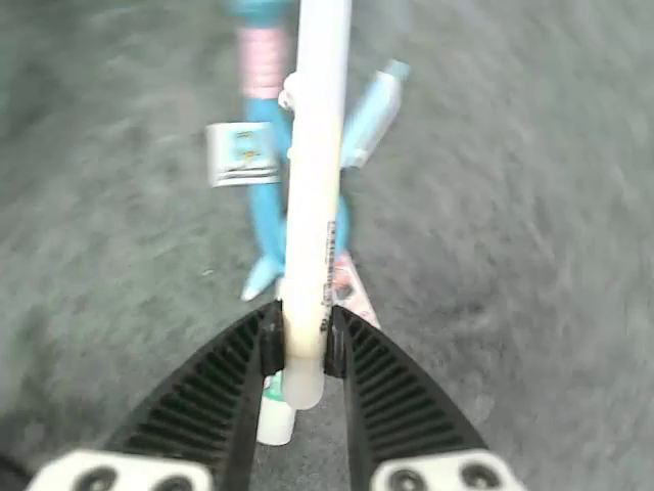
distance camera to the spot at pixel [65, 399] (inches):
8.7
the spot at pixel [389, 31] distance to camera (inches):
9.5
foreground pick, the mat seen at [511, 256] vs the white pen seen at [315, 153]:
white pen
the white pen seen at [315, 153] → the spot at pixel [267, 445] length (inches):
6.8
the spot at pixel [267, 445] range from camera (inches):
9.4
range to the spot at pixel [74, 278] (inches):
8.6
